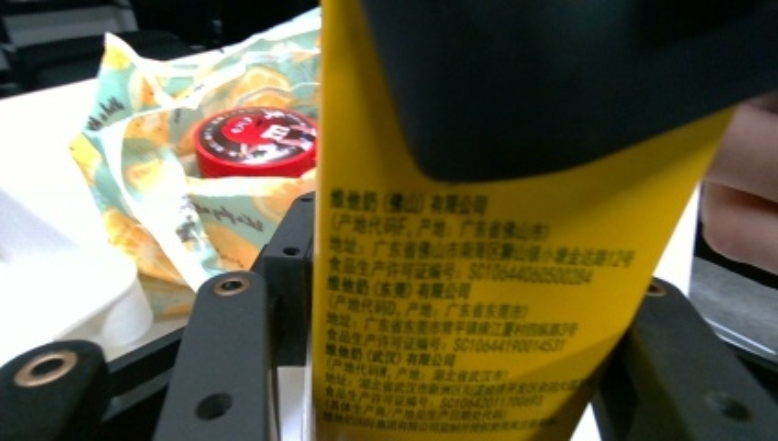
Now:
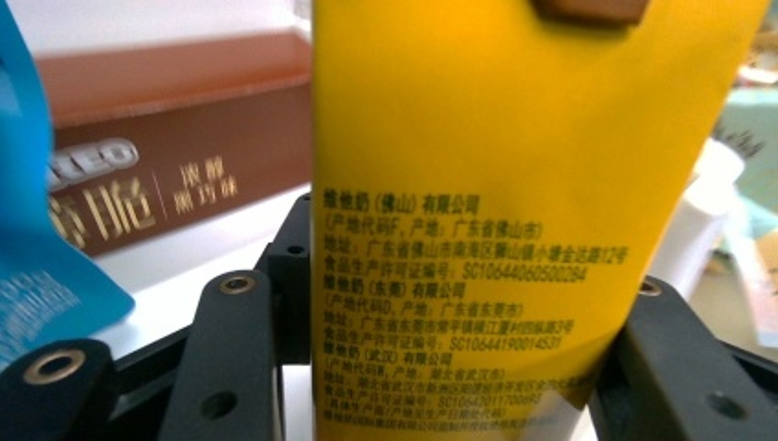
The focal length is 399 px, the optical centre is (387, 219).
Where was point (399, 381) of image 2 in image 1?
moved
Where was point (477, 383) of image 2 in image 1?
moved
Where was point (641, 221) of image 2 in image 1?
moved
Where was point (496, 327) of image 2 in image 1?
moved
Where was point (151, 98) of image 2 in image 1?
out of view
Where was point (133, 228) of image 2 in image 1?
out of view
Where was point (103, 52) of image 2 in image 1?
out of view
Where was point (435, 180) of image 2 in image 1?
moved
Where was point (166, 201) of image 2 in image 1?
out of view
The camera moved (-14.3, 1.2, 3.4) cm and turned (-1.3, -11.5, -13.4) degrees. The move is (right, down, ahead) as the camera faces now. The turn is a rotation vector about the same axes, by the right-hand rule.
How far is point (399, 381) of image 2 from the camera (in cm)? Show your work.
In image 1: it moved, so can't triangulate
Depth by eye ≈ 6.3 cm
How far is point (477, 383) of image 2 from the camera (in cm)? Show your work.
In image 1: it moved, so can't triangulate
Depth by eye ≈ 6.4 cm
